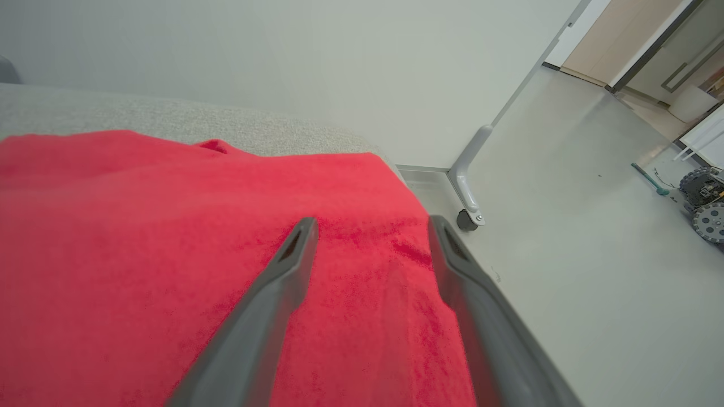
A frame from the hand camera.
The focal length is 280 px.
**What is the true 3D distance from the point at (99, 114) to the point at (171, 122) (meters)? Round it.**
About 0.05 m.

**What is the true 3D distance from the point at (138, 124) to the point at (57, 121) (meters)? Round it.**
About 0.05 m.

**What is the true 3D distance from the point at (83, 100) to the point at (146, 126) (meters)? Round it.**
About 0.06 m.

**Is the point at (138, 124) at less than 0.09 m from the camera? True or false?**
False.

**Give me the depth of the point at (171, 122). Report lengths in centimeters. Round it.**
About 23 cm.

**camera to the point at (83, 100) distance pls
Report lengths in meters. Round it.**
About 0.22 m.

